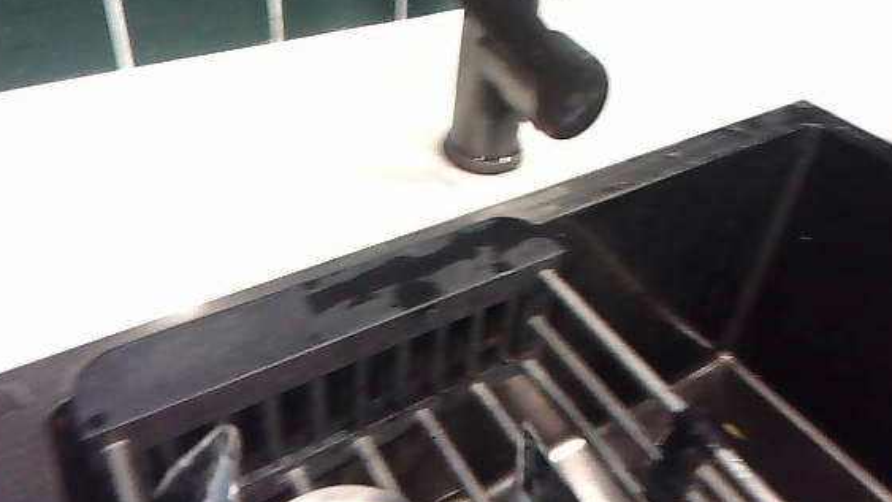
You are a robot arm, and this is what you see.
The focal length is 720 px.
find the forward offset of the faucet at (520, 41) from the fingertips along the gripper's pointing direction

8.6 in

does the tool need to go right to center on the faucet at (520, 41)
(Y/N)

Y

